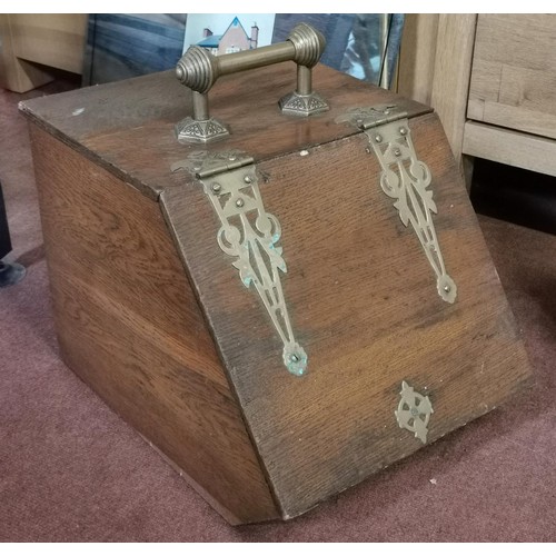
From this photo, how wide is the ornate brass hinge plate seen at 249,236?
5.2 centimetres
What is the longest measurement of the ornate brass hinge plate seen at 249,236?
19.8 centimetres
